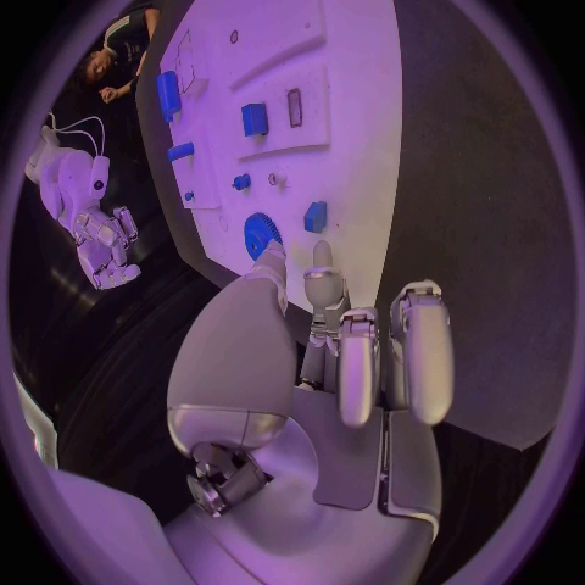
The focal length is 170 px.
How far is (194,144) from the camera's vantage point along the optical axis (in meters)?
0.179

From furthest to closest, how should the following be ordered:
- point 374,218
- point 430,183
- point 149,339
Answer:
1. point 149,339
2. point 374,218
3. point 430,183

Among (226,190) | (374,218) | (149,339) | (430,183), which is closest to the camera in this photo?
(430,183)

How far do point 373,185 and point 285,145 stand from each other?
0.078 meters

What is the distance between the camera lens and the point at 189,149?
0.574 feet

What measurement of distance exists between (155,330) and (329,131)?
1.003 meters

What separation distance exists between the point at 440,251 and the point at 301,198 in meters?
0.128

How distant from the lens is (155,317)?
0.750 meters

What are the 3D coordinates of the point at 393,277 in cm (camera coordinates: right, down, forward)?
(8.9, -1.0, 13.3)

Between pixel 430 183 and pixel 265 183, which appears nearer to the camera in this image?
pixel 430 183

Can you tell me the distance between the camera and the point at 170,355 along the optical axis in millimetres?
587

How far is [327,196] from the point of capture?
0.436 feet

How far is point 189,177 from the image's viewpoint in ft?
0.729

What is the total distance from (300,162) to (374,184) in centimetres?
6.6

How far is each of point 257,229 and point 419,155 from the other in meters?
0.170

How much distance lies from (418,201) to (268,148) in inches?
5.20

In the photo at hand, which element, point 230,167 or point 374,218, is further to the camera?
point 230,167

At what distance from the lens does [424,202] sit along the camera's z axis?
0.090 meters

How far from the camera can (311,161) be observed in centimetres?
12.4

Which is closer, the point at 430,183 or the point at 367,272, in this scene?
the point at 430,183

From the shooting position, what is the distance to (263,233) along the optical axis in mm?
185

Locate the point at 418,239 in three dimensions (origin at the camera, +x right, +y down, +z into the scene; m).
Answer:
(0.097, -0.033, 0.105)

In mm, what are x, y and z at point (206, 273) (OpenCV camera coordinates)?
(-267, -44, 458)
